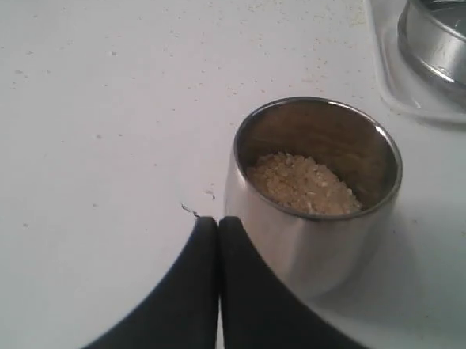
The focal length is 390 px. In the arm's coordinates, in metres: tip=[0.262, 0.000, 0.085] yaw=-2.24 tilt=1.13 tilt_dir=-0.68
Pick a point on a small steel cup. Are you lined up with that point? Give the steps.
Small steel cup: at (312, 252)
Going straight down, the gripper lands at: (211, 338)
Offset right in the picture ≈ 0.038 m
Offset up in the picture ≈ 0.013 m
Picture right, in the arm's axes = (cos(yaw), sin(yaw)) = (cos(-2.24), sin(-2.24)) = (-0.620, -0.784)
Picture up, in the arm's axes = (-sin(yaw), cos(yaw)) = (0.784, -0.620)
Move = offset right · picture right + offset up · picture up = 0.038 · (-0.620, -0.784) + 0.013 · (0.784, -0.620) = (-0.013, -0.038) m
Target = tip + move = (0.262, 0.000) + (-0.013, -0.038) = (0.249, -0.038) m
Distance to move = √((-0.013)² + (-0.038)²) = 0.040 m
Lined up (within 0.02 m)? 0.040 ≥ 0.02, so no
